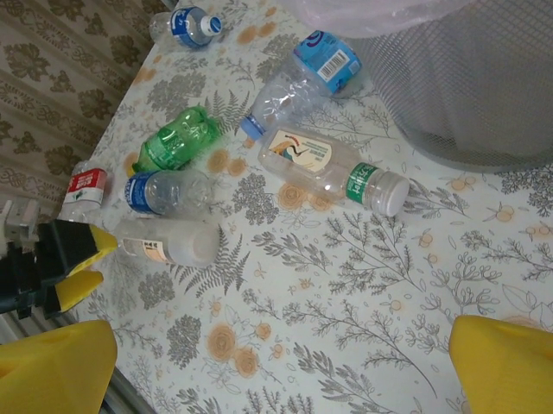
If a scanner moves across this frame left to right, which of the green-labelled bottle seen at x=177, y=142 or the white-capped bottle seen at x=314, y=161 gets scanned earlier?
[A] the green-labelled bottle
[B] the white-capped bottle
A

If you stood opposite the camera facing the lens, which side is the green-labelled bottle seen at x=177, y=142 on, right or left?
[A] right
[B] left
A

